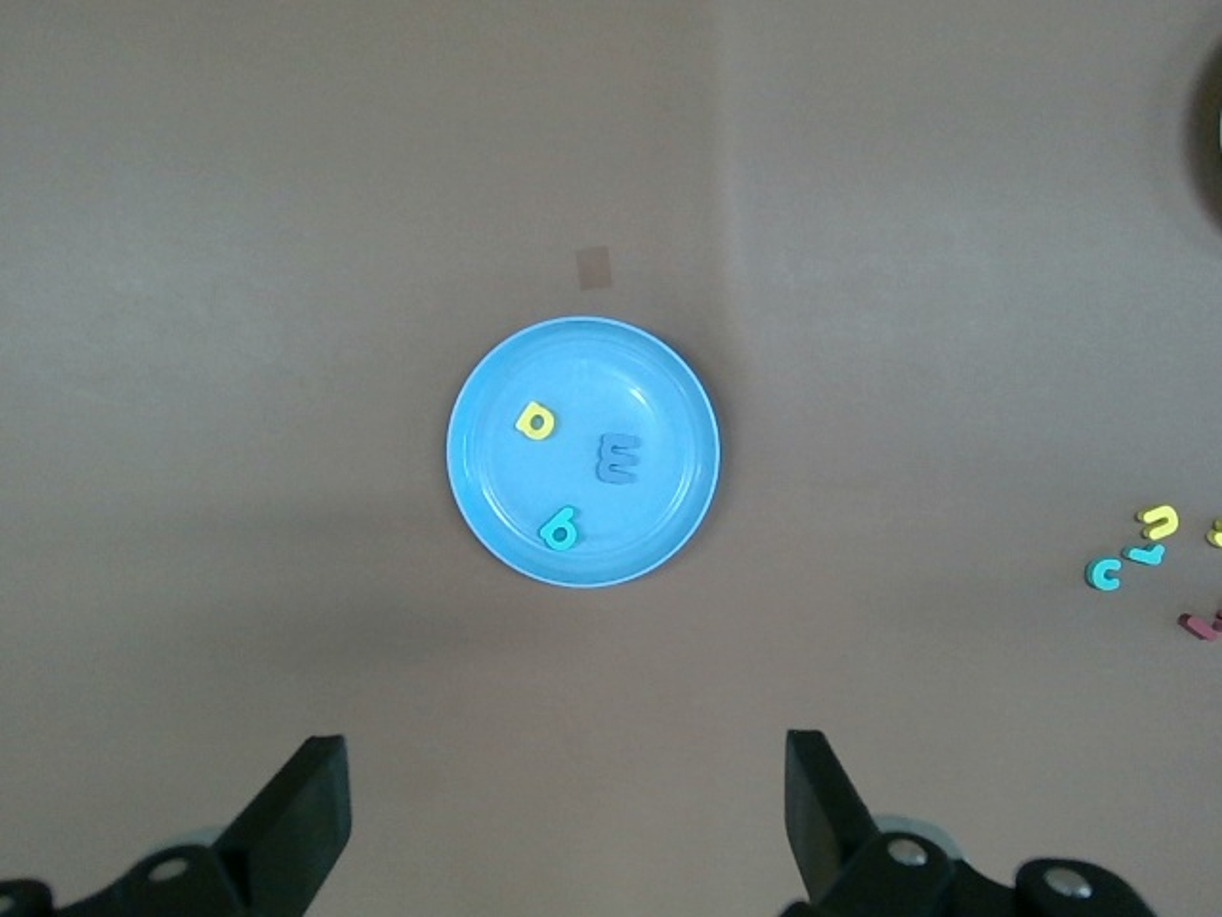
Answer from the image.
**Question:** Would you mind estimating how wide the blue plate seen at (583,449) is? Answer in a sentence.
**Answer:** That'd be about 198 mm.

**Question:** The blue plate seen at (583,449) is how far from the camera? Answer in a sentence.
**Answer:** The blue plate seen at (583,449) sits about 556 mm away.

